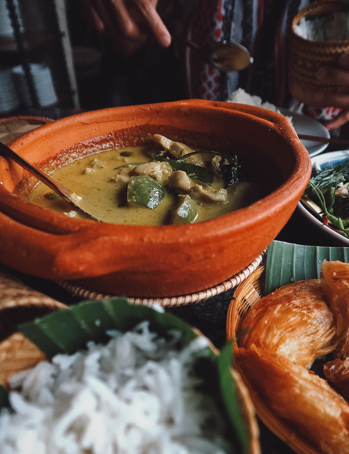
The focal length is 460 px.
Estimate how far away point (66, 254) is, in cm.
24.7
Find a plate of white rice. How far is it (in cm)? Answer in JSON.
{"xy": [292, 116], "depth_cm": 57.8}
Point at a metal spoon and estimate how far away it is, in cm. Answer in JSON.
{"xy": [221, 54], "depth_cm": 59.8}
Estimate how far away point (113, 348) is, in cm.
23.7
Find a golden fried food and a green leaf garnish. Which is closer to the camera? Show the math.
Golden fried food: pixel (291, 324), depth ≈ 30.0 cm
Green leaf garnish: pixel (226, 168), depth ≈ 39.1 cm
Depths: 30.0 < 39.1
Closer to the camera: golden fried food
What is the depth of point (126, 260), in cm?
25.8
